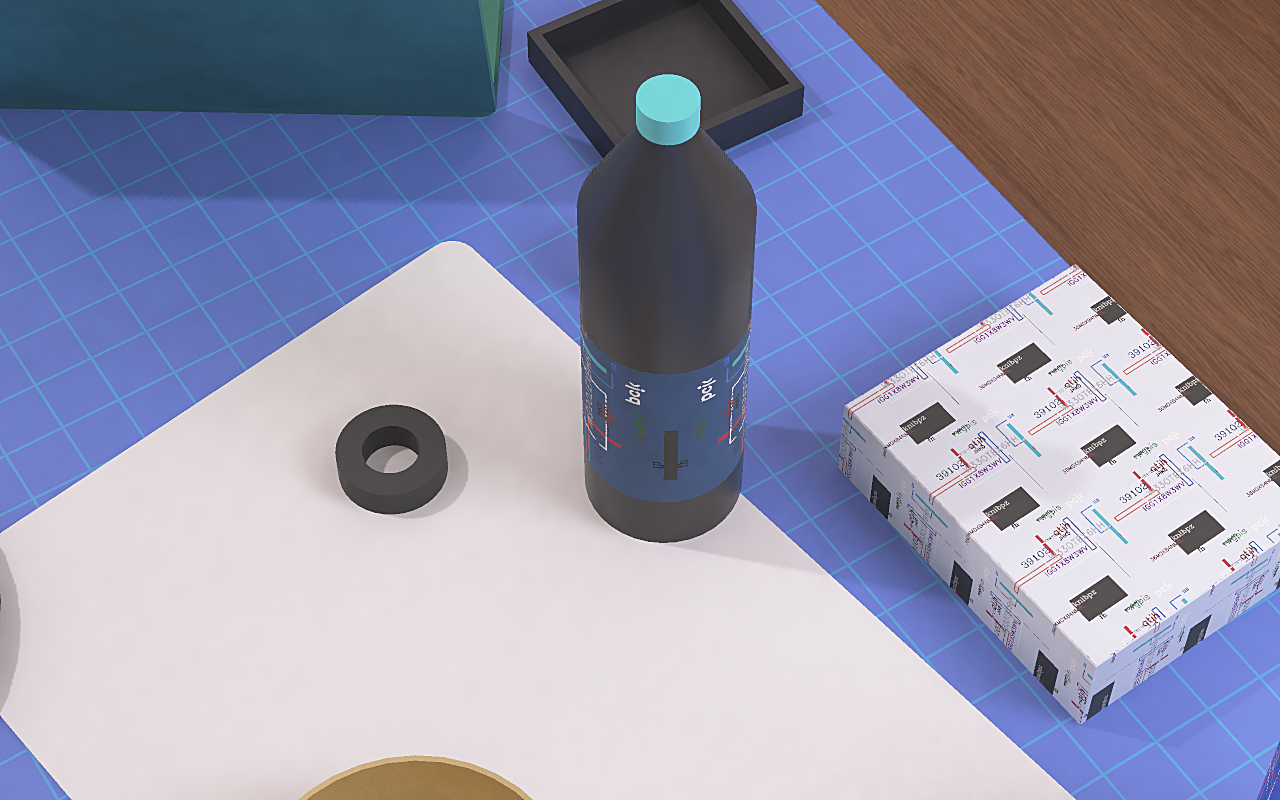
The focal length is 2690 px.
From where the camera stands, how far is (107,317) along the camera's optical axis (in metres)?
1.57

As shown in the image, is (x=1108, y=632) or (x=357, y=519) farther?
(x=357, y=519)

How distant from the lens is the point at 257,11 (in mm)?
1517

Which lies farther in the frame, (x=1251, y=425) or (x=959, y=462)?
(x=1251, y=425)

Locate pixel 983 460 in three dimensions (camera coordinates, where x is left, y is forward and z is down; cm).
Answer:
(-18.3, 143.4, 3.2)

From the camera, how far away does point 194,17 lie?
1.53 metres

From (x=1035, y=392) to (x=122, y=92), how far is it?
587 millimetres

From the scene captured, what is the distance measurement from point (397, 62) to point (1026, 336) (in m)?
0.40

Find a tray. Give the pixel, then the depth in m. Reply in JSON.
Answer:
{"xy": [664, 40], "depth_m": 1.693}

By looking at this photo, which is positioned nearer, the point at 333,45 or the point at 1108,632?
the point at 1108,632

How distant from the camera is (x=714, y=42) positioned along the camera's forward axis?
1.69 meters

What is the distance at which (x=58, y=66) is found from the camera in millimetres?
1599

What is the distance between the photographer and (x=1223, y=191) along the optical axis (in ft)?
8.19

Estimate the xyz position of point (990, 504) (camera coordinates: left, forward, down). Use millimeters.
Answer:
(-185, 1417, 55)

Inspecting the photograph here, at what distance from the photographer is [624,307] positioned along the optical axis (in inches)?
51.68

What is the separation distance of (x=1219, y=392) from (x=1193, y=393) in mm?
924

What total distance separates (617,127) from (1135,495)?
1.376 ft

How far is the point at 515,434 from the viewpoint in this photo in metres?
1.52

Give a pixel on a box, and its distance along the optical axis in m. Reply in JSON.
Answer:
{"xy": [1073, 489], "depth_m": 1.423}
